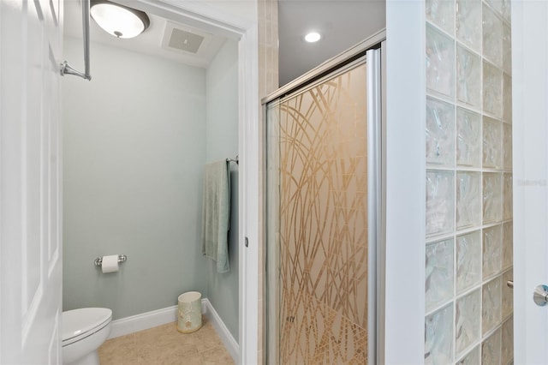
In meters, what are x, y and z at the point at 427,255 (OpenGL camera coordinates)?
(0.40, -0.19, -0.66)

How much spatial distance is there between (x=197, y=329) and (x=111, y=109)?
76.6 inches

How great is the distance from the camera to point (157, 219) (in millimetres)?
2250

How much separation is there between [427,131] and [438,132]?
0.05 meters

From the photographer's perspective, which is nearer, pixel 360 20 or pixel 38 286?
pixel 38 286

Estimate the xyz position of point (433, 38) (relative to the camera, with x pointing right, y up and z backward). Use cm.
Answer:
(42, 38, -67)

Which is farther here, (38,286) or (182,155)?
(182,155)

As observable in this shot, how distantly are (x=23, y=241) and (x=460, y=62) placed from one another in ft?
3.52

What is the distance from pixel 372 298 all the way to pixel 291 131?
790 millimetres

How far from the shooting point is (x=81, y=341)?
1.46 m

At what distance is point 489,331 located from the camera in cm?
85

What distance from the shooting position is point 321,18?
174 centimetres

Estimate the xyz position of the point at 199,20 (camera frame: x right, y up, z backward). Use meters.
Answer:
(-0.38, 0.83, -1.31)

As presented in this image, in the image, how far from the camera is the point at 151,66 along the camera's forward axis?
7.31 feet

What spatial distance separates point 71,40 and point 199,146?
3.94 ft

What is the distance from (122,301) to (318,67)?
2.29 meters

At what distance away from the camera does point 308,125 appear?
113 centimetres

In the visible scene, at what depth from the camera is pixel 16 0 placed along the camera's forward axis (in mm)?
358

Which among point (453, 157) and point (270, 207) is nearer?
point (453, 157)

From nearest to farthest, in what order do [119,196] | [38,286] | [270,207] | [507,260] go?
[38,286] < [507,260] < [270,207] < [119,196]

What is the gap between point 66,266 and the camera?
1.92 metres

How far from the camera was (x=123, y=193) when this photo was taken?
2127 mm

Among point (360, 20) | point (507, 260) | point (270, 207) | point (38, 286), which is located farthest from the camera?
point (360, 20)
